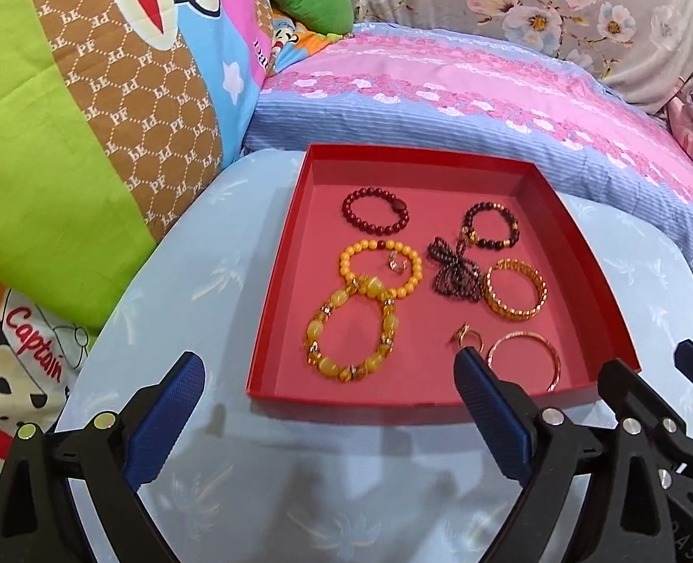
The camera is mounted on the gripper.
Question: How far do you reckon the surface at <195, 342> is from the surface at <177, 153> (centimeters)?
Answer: Around 19cm, point to point.

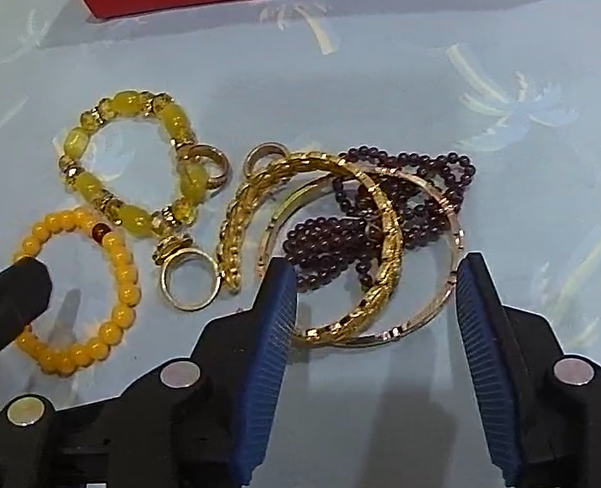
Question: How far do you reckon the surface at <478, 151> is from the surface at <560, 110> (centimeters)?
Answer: Around 3cm, point to point.

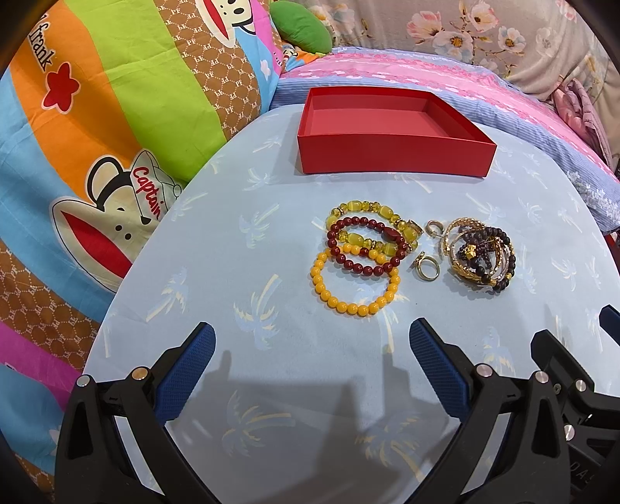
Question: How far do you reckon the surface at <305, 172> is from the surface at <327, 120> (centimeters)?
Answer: Around 17cm, point to point.

